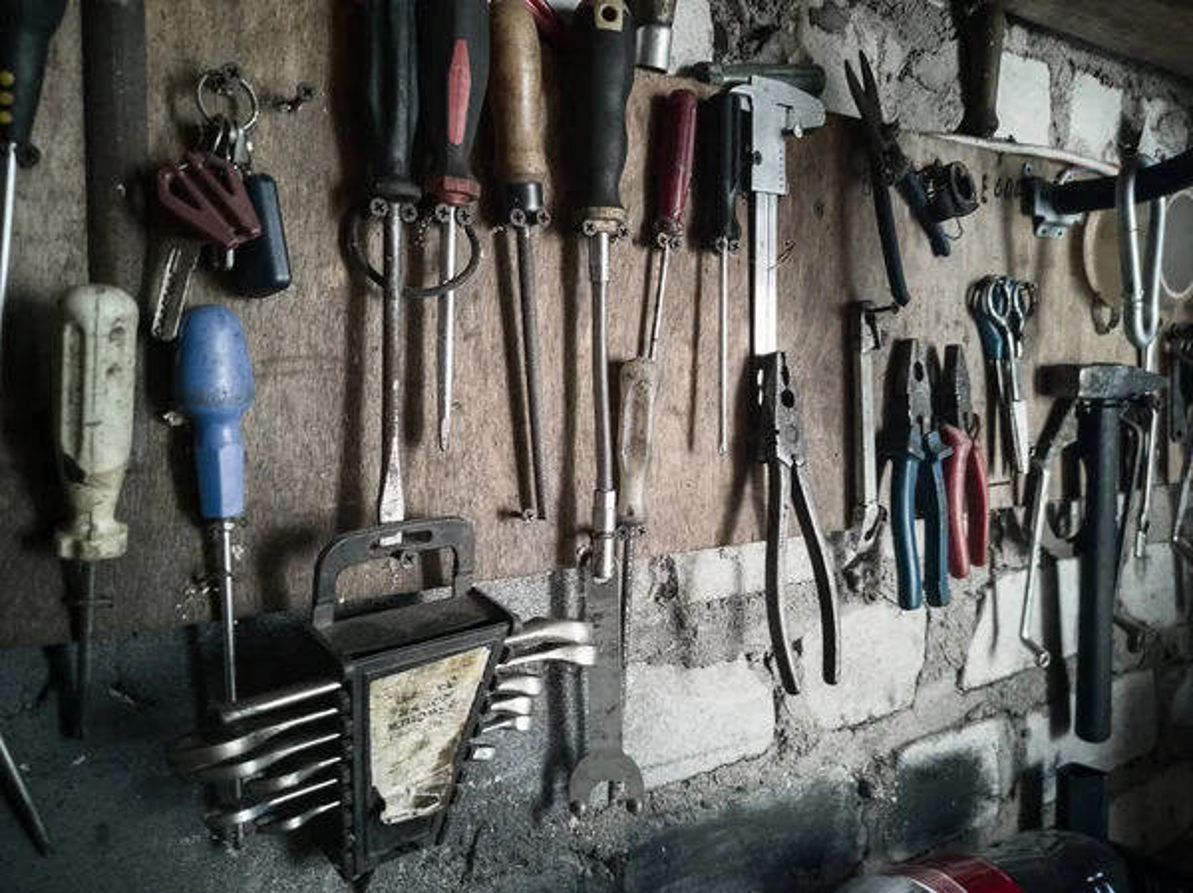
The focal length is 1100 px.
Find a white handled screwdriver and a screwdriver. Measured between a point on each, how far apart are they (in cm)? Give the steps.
White handled screwdriver: pixel (94, 444), depth ≈ 47.2 cm
Screwdriver: pixel (219, 452), depth ≈ 50.4 cm
Difference in the image plane ≈ 4.3 cm
Depth difference = 50.4 - 47.2 = 3.2 cm
Straight-line distance = √(difference in the image plane² + depth difference²) = √(4.3² + 3.2²) = 5.4 cm
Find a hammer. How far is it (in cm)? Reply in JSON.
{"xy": [1100, 520], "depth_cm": 85.4}
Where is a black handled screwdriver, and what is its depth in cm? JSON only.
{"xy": [720, 215], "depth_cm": 63.9}
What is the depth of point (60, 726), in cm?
52.3
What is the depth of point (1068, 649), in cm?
91.9
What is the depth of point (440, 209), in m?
0.55
